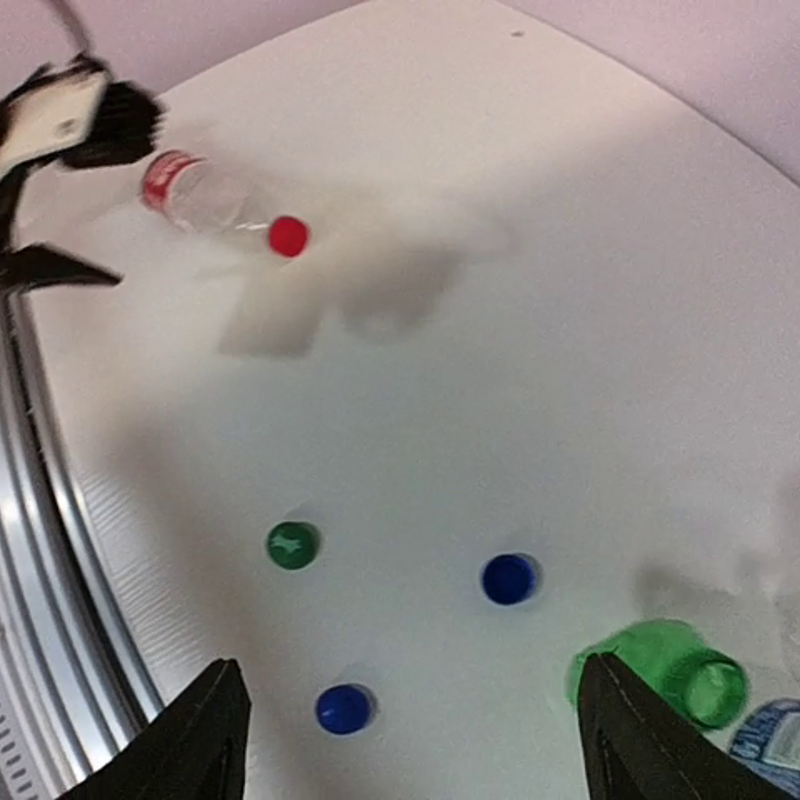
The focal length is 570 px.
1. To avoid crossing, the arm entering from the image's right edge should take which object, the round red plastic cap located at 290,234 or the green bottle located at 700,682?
the green bottle
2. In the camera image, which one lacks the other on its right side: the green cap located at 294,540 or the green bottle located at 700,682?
the green bottle
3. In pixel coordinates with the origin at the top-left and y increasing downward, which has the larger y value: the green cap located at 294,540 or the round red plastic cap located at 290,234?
the green cap
